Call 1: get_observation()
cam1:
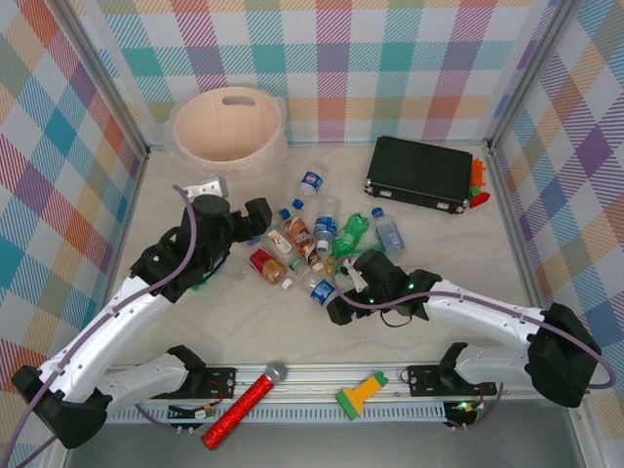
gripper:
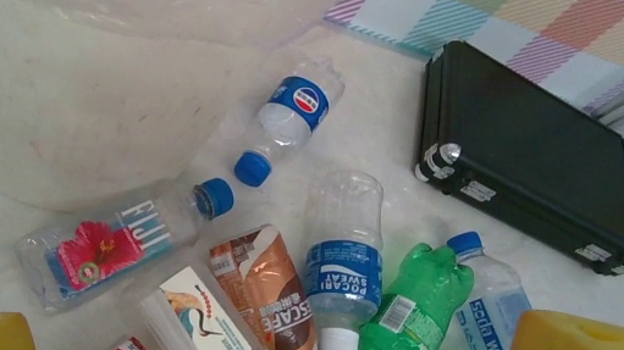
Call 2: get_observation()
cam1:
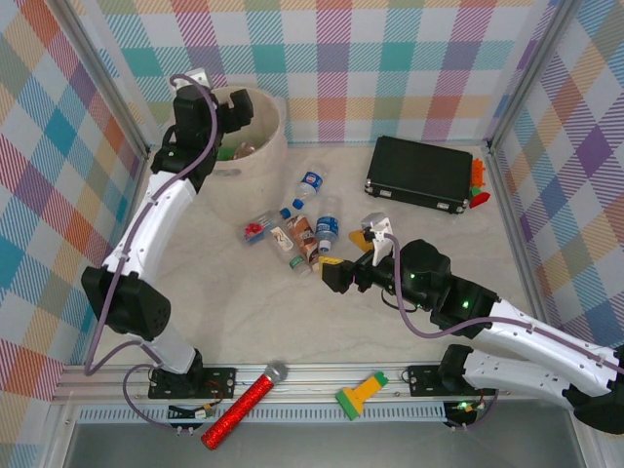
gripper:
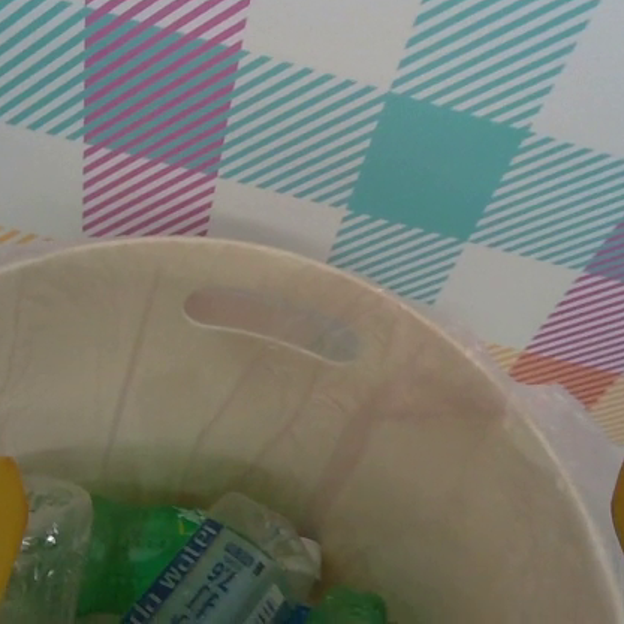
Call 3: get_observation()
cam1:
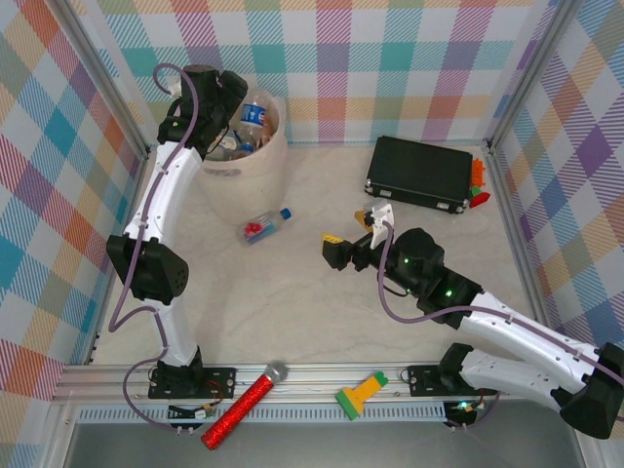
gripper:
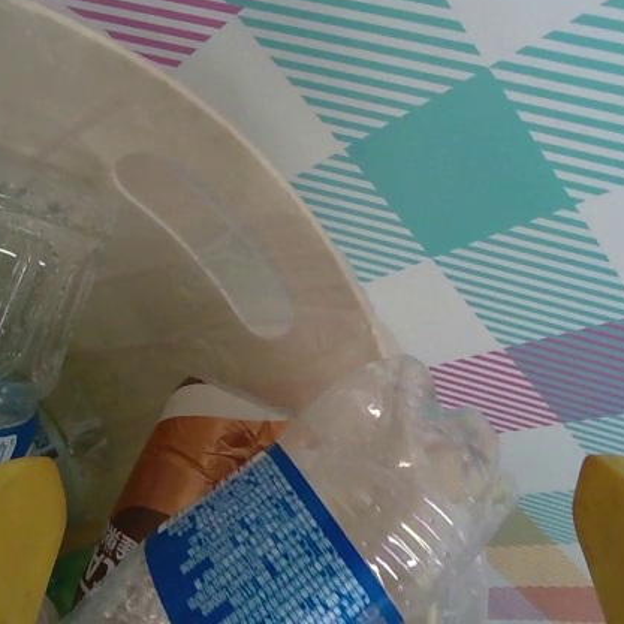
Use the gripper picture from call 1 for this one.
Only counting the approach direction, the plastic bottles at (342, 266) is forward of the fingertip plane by 23.6 cm.
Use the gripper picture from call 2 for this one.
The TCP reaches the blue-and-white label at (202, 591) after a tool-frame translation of 5.3 cm left, 18.9 cm down and 11.4 cm forward.
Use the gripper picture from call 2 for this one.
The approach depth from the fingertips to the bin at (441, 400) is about 14.2 cm.
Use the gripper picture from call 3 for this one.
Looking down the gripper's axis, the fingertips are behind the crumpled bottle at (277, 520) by 3.0 cm.
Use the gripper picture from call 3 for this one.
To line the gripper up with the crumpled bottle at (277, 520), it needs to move 0.9 cm left.
